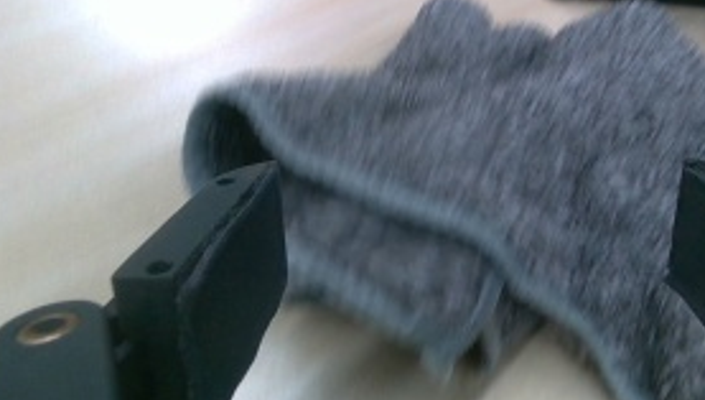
depth reading for the surface at [319, 375] (inches): 5.8
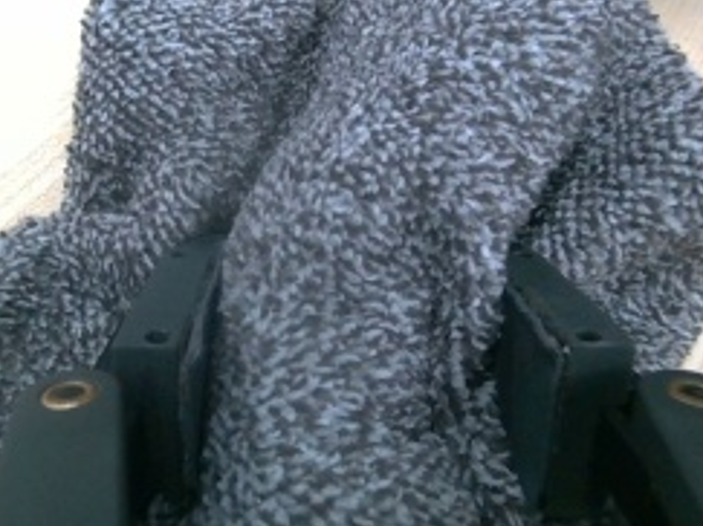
depth reading for the towel at [426, 145] (inches): 3.1
